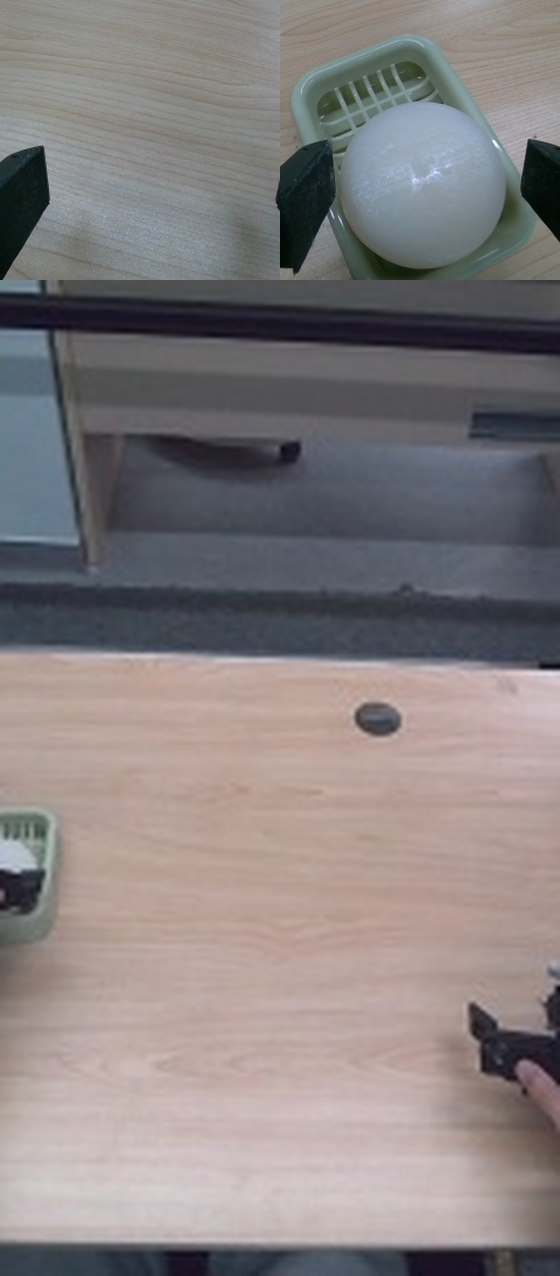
What is the distance between the camera and the small pale green tray near 306,95? Looks like 12.6 cm.
How far does the white ball near 423,182 lie from the point of view of this shot? 7.4 cm.
Of the two, the spot at pixel 520,119 and the spot at pixel 307,92, which one is farther back? The spot at pixel 520,119 sits farther back.
